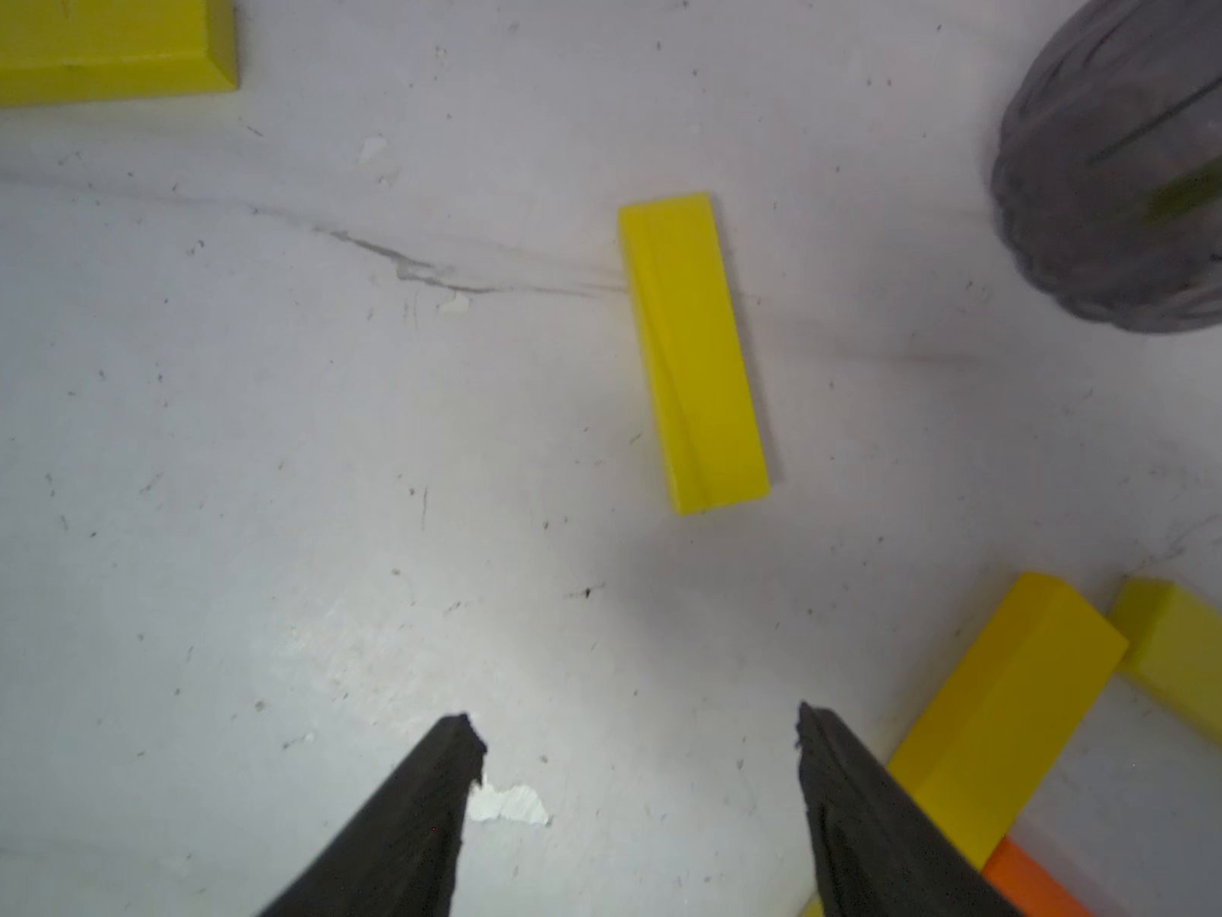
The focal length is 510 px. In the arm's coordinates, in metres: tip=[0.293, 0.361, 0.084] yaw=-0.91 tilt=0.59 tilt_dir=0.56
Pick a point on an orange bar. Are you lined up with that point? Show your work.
Orange bar: at (1024, 883)
Spot straight below the gripper: (620, 653)
Gap right in the image ~ 0.119 m
Gap up in the image ~ -0.060 m
Image right, in the arm's axes = (cos(yaw), sin(yaw)) = (cos(-0.91), sin(-0.91)) = (0.614, -0.790)
Image up, in the arm's axes = (-sin(yaw), cos(yaw)) = (0.790, 0.614)
Move = gap right * image right + gap up * image up = 0.119 * (0.614, -0.790) + (-0.060) * (0.790, 0.614) = (0.026, -0.131) m
New position = tip + move = (0.293, 0.361) + (0.026, -0.131) = (0.319, 0.230) m
Distance to move = sqrt(0.026**2 + (-0.131)**2) = 0.134 m
Lined up (within 0.02 m)? 0.134 >= 0.02, so no
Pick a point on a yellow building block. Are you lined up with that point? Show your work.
Yellow building block: at (973, 759)
Spot straight below the gripper: (620, 653)
Gap right in the image ~ 0.105 m
Gap up in the image ~ -0.026 m
Image right, in the arm's axes = (cos(yaw), sin(yaw)) = (cos(-0.91), sin(-0.91)) = (0.614, -0.790)
Image up, in the arm's axes = (-sin(yaw), cos(yaw)) = (0.790, 0.614)
Move = gap right * image right + gap up * image up = 0.105 * (0.614, -0.790) + (-0.026) * (0.790, 0.614) = (0.044, -0.099) m
New position = tip + move = (0.293, 0.361) + (0.044, -0.099) = (0.337, 0.262) m
Distance to move = sqrt(0.044**2 + (-0.099)**2) = 0.108 m
Lined up (within 0.02 m)? 0.108 >= 0.02, so no
